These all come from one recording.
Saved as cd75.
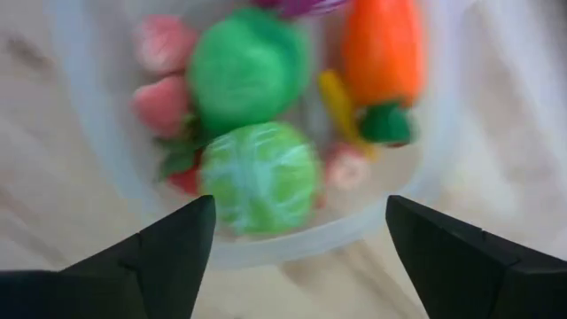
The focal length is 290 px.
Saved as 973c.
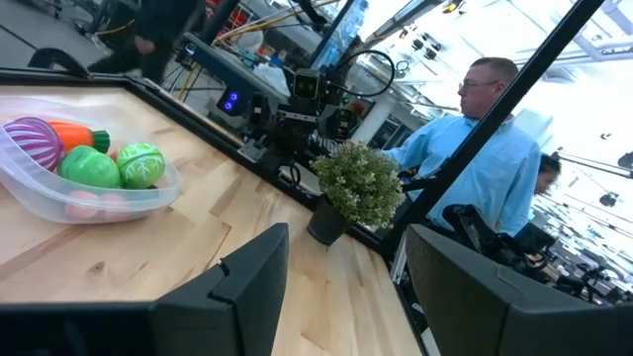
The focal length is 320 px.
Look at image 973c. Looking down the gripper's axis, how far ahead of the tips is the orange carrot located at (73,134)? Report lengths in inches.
9.9 inches.
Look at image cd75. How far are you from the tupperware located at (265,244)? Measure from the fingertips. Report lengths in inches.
4.1 inches.
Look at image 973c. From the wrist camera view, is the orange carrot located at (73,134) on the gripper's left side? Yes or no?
Yes.
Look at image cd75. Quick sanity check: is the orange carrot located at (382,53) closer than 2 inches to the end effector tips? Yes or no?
No.
